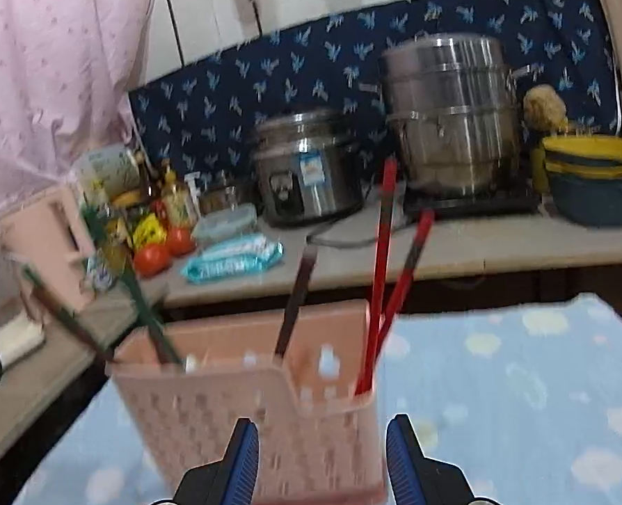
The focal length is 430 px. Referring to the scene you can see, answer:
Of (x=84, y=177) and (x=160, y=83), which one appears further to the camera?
(x=160, y=83)

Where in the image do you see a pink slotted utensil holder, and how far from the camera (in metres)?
[264, 413], 0.260 metres

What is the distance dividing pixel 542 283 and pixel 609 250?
0.528 feet

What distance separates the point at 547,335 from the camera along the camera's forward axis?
1.459 feet

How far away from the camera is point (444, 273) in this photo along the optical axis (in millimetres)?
644

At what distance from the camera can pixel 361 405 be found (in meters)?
0.258

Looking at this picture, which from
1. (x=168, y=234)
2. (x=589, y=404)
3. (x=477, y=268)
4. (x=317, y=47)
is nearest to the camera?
(x=589, y=404)

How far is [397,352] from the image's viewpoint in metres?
0.481

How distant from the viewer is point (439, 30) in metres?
1.016

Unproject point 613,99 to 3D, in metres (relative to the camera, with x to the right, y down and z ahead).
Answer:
(0.749, -0.428, 0.850)

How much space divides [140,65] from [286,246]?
3.126 ft

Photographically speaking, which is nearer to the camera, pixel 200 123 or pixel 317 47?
pixel 317 47

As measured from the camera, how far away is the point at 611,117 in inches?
33.90

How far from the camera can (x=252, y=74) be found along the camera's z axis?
1.185 m

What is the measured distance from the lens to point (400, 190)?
3.854 ft

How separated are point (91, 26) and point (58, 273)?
795mm

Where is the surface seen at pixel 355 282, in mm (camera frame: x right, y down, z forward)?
(70, 47, 678)

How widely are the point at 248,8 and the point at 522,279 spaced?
1126 mm
